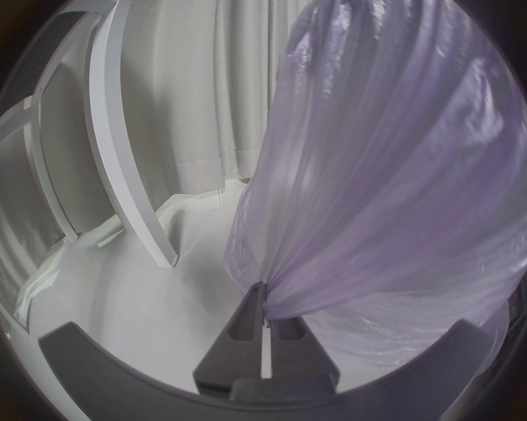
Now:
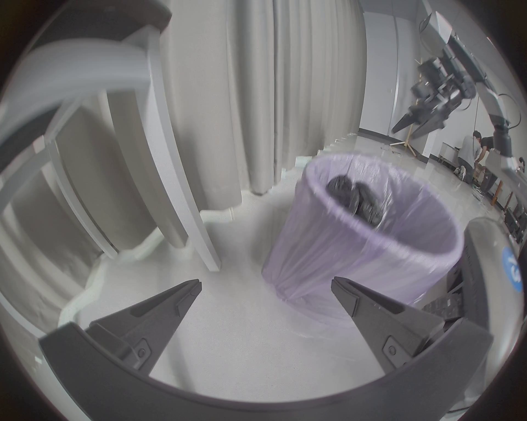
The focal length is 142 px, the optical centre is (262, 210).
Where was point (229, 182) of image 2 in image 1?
[207, 157]
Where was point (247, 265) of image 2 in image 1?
[214, 265]
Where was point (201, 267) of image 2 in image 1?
[152, 260]
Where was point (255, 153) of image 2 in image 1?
[243, 126]
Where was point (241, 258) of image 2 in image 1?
[208, 254]
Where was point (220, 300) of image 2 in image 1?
[161, 313]
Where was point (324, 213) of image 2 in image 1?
moved
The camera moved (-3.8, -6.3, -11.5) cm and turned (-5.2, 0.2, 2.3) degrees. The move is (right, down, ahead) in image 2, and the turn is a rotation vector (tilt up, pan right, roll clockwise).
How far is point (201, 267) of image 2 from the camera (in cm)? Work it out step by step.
Same point in image 1: (152, 260)
Lens distortion: too large to triangulate
Depth ≈ 32.1 cm
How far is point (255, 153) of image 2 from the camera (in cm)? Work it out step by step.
Same point in image 1: (243, 126)
Lens distortion: too large to triangulate
Depth ≈ 43.0 cm
